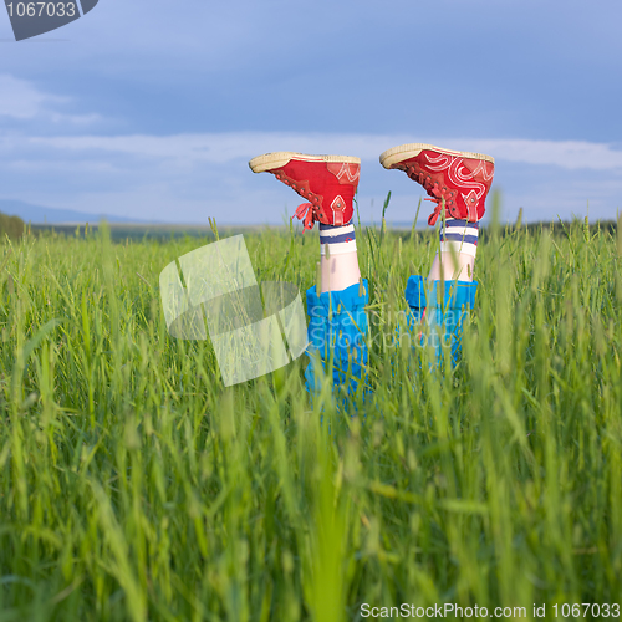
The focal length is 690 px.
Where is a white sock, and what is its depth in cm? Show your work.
Location: (459, 236)
Edges: (440, 229), (477, 243)
Apparent size = √((477 - 440)² + (243 - 229)²) = 40 px
True size ≈ 9.2 cm
Depth = focal length × true size / apparent size = 690 × 9.2 / 40 = 158.7 cm
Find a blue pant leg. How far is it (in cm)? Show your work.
Location: (337, 334)
Edges: (336, 383), (340, 290)
Apparent size = √((340 - 336)² + (383 - 290)²) = 93 px
True size ≈ 21.2 cm
Depth = focal length × true size / apparent size = 690 × 21.2 / 93 = 157.3 cm
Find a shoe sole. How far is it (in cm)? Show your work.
Location: (418, 148)
Edges: (381, 153), (494, 158)
Apparent size = √((494 - 381)² + (158 - 153)²) = 113 px
True size ≈ 26.2 cm
Depth = focal length × true size / apparent size = 690 × 26.2 / 113 = 160.0 cm
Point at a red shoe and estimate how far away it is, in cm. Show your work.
Location: (445, 177)
Edges: (388, 149), (485, 197)
Apparent size = √((485 - 388)² + (197 - 149)²) = 108 px
True size ≈ 25.4 cm
Depth = focal length × true size / apparent size = 690 × 25.4 / 108 = 162.3 cm
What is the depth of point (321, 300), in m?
1.584
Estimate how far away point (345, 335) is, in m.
1.548
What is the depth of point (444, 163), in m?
1.608
